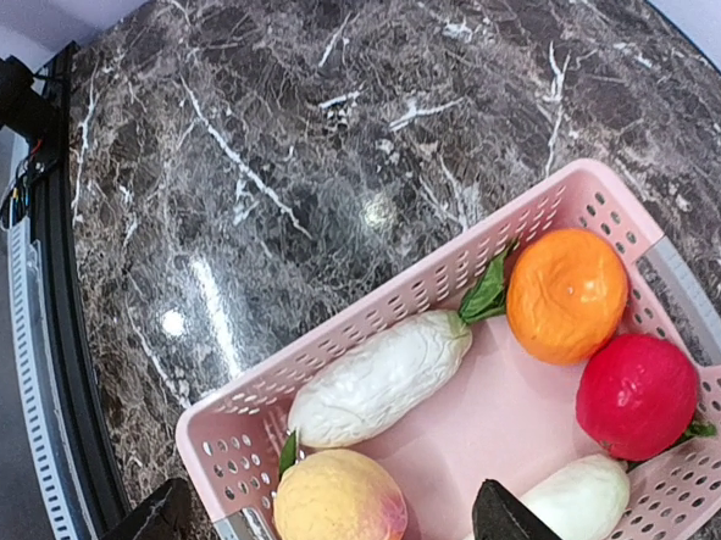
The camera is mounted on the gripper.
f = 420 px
If the green leaf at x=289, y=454 were pushed straight away from the orange ball, which way would it move from the camera's view, right or left? Answer: left
Using the usual image convention with the origin at the top-left corner, which has a smaller row index: the orange ball or the green leaf? Answer: the orange ball
Sorting the orange ball and the green leaf by pixel row counted from the top, largest first, which ends up first in the list: the green leaf or the orange ball? Answer: the green leaf
In pixel coordinates, is x of the green leaf minus x of the orange ball negative or positive? Answer: negative
